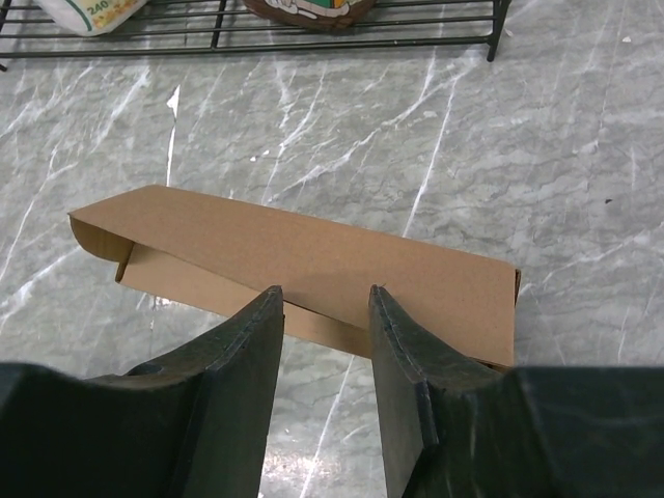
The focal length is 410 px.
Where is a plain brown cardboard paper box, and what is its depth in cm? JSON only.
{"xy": [203, 251], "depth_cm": 16.0}
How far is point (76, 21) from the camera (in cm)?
32.0
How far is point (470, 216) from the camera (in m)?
0.27
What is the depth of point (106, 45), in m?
0.35
